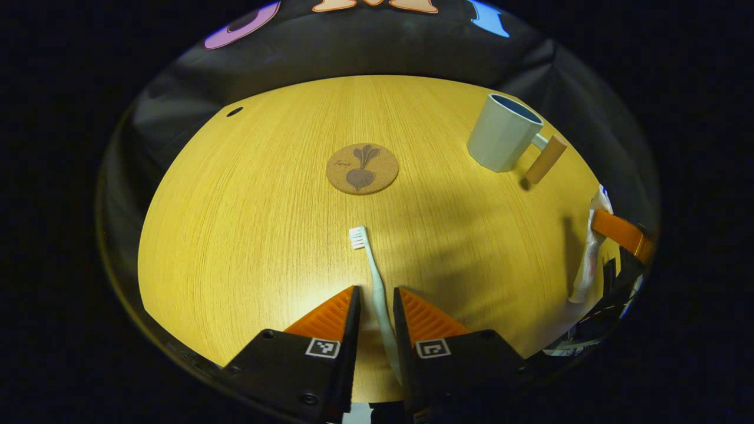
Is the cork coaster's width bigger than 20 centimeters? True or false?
False.

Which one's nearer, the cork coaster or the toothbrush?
toothbrush

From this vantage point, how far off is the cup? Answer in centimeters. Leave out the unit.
14.1

